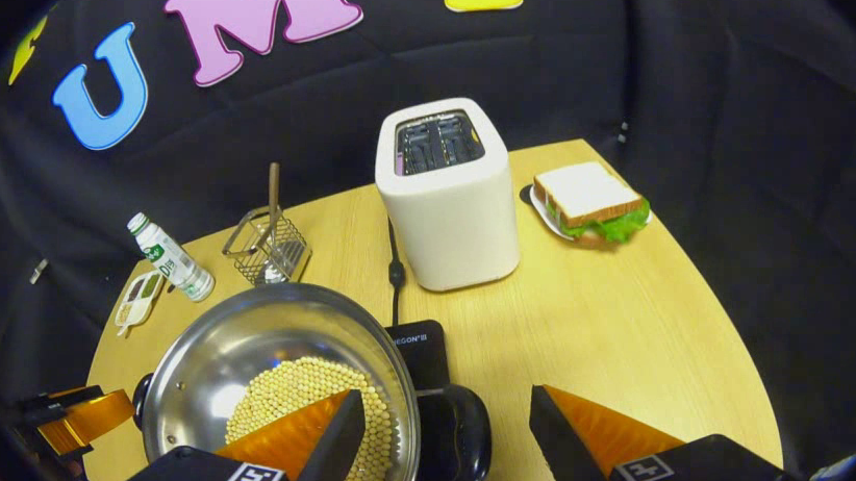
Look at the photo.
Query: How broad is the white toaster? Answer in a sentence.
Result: It measures about 11.3 centimeters.
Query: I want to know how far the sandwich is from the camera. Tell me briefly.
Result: Looks like 36.3 centimeters.
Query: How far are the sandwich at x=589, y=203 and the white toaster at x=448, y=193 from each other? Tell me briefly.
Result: roughly 18.8 centimeters
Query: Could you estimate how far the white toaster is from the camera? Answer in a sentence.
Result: I'd say 27.9 centimeters.
